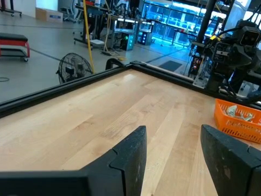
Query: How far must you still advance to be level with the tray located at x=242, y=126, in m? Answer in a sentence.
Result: Measured along the approach axis, the fingertips are short of the tray located at x=242, y=126 by 0.297 metres.
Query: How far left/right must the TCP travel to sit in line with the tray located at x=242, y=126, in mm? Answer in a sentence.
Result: The lateral move that lines the hand up with the tray located at x=242, y=126 is 205 millimetres to the right.
